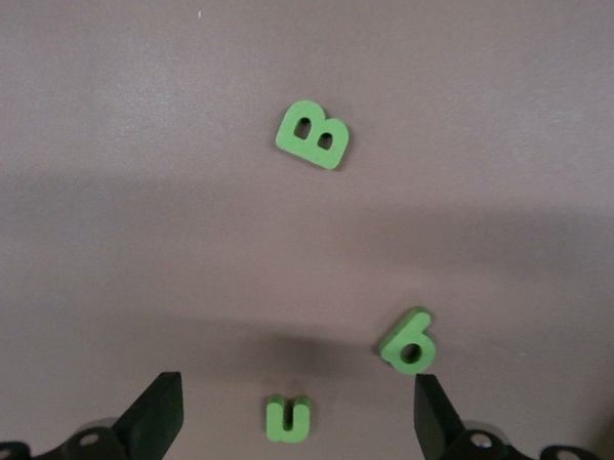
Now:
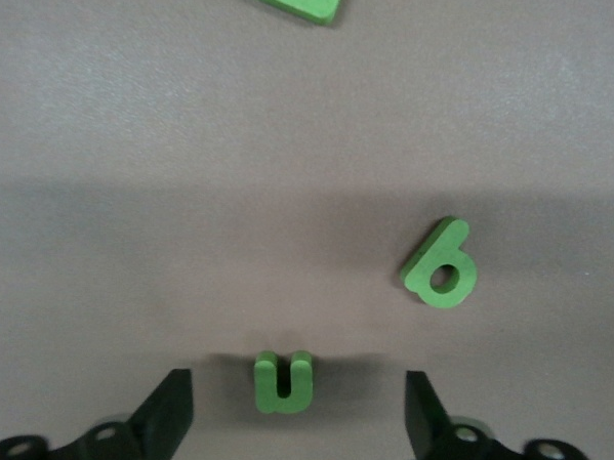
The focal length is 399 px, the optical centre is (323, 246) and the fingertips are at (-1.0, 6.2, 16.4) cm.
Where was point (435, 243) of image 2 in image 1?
[404, 327]
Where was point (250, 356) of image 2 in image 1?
[264, 397]
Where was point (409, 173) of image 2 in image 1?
[389, 273]
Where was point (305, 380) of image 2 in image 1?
[304, 418]
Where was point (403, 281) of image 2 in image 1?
[380, 353]
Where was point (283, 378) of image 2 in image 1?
[287, 416]
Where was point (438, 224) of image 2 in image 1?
[408, 313]
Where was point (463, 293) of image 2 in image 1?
[425, 364]
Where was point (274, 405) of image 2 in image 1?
[280, 435]
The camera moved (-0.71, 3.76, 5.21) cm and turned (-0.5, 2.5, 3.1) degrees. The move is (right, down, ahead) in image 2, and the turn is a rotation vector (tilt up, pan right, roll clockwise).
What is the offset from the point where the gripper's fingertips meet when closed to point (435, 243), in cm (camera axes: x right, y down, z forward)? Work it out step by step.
Match in image 1: (404, 327)
Lens distortion: small
Corrected for the turn = (404, 327) rotated by (0.5, -2.5, -3.1) degrees = (390, 319)
Parallax in y = 319 - 243 = 76 px
Pixels from centre = 319 - 246 = 73 px
Depth = (focal length · move down - pixels from centre · move ahead) / parallax = (399 · 3.76 - 73 · 5.21) / 76 = (1500.24 - 380.33) / 76 = 1119.91 / 76 = 14.7 cm
Right of the camera = (x - centre x) · depth / focal length = (435 - 323) · 14.7 / 399 = 4.1 cm
Down from the camera = (y - centre y) · depth / focal length = (243 - 246) · 14.7 / 399 = -0.1 cm
Offset = (right, down, depth) - fingertips = (4.1, -0.1, 14.7) - (-1.0, 6.2, 16.4) = (5.1, -6.3, -1.7) cm
Would the fingertips close on that exact spot? no
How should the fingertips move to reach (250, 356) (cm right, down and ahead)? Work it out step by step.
Match in image 1: (264, 397)
Lens distortion: small
Corrected for the turn = (264, 397) rotated by (0.5, -2.5, -3.1) degrees = (255, 398)
Parallax in y = 398 - 356 = 42 px
Pixels from centre = 398 - 246 = 152 px
Depth = (focal length · move down - pixels from centre · move ahead) / parallax = (399 · 3.76 - 152 · 5.21) / 42 = (1500.24 - 791.92) / 42 = 708.32 / 42 = 16.9 cm
Right of the camera = (x - centre x) · depth / focal length = (250 - 323) · 16.9 / 399 = -3.1 cm
Down from the camera = (y - centre y) · depth / focal length = (356 - 246) · 16.9 / 399 = 4.7 cm
Offset = (right, down, depth) - fingertips = (-3.1, 4.7, 16.9) - (-1.0, 6.2, 16.4) = (-2.1, -1.5, 0.5) cm
Would the fingertips close on that exact spot? maybe
